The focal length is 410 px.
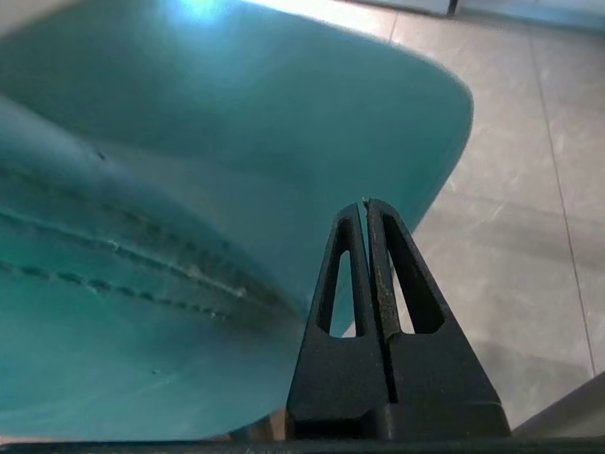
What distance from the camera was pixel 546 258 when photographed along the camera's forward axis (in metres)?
0.953

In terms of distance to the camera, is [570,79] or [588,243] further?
[570,79]

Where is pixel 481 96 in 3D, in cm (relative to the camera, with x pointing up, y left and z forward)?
(46.7, -64.3, 140.4)

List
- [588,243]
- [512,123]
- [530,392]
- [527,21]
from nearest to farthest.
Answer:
[530,392] → [588,243] → [512,123] → [527,21]

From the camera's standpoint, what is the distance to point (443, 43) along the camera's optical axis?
1644mm

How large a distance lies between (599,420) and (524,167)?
0.972m

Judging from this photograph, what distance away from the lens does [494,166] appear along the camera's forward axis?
1168mm

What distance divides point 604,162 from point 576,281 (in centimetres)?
51.3

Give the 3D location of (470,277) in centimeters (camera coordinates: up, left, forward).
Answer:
(-12.0, -39.6, 92.2)

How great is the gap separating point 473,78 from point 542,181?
0.549 metres

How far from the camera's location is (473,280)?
3.016 feet

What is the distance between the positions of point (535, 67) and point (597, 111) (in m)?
0.312

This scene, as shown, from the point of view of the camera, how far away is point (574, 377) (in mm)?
767

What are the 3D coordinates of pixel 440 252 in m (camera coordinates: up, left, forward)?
(-0.064, -0.342, 0.972)

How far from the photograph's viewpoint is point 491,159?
119.2 centimetres

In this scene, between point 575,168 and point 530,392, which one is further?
point 575,168

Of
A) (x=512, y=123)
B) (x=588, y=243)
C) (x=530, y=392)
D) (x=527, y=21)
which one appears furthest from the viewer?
(x=527, y=21)

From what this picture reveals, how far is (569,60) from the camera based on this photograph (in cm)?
157.7

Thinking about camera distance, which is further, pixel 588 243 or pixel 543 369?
pixel 588 243

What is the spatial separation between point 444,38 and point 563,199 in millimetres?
943

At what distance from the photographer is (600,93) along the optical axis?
1.423 meters

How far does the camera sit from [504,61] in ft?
5.119

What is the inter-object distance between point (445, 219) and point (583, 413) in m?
0.704
